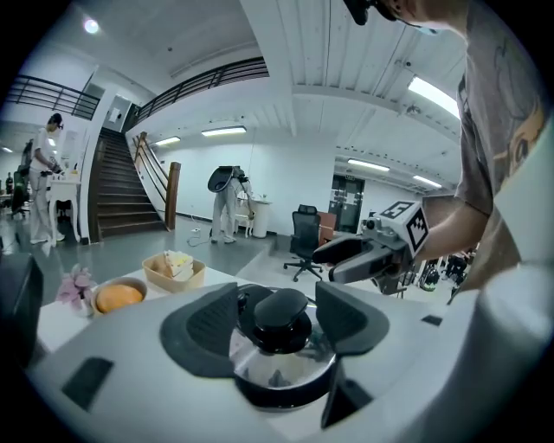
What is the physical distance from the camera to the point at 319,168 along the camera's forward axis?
2.752 metres

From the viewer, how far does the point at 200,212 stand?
3425 millimetres

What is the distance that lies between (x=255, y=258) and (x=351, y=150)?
3.758m

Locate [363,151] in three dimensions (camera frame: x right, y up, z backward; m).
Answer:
(2.424, 1.922, -3.055)

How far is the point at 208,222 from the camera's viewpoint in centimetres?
324.9

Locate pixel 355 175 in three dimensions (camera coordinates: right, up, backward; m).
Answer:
(2.729, 1.558, -4.045)

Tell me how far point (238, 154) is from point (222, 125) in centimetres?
90.2

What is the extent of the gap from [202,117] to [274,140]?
1865mm

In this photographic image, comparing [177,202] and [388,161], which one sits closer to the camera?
[388,161]

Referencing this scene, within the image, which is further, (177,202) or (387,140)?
(177,202)

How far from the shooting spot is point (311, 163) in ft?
9.112

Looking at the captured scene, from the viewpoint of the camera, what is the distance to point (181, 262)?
0.265m

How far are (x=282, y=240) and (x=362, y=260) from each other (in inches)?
110.73

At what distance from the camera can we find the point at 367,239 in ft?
0.684

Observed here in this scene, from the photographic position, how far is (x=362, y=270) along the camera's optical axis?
151mm

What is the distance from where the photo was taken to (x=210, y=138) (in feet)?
10.431

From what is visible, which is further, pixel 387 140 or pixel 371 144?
pixel 371 144

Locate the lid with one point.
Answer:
(280, 368)
